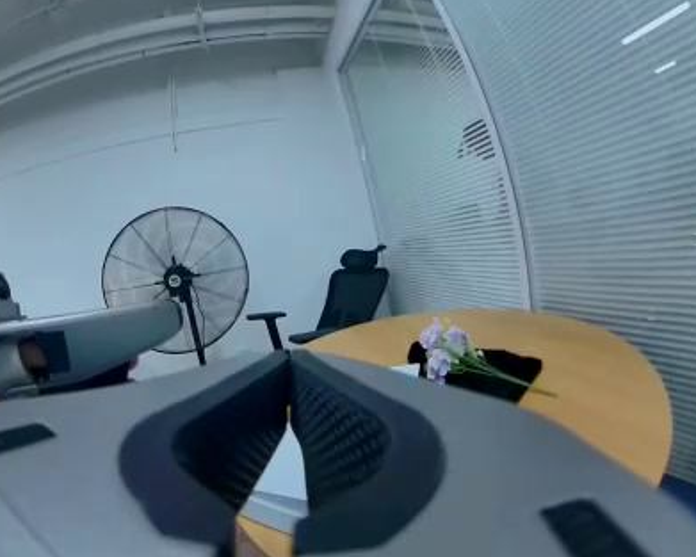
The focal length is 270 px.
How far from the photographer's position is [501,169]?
2.787ft

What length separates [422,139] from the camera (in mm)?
1197

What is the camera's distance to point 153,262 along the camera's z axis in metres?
1.190

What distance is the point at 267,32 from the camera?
1.378 metres

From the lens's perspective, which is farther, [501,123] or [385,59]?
[385,59]

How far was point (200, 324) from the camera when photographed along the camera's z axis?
1341 millimetres

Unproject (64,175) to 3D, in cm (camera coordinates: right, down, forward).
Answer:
(-223.1, -70.3, 128.1)

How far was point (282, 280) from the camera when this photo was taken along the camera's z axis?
1.901m

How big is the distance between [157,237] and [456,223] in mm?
1496

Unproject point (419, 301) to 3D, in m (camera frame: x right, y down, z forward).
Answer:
(0.429, 0.144, 1.652)

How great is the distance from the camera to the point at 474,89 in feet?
2.637

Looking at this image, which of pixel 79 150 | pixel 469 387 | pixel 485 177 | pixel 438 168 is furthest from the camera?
pixel 79 150

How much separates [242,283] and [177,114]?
1.523 metres

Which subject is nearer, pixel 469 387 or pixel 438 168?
pixel 469 387

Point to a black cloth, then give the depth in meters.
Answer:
(513, 371), 0.575 meters

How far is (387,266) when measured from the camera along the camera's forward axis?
1.949 metres

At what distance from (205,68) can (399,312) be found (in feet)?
8.286

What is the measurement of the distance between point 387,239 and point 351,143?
80.9 centimetres
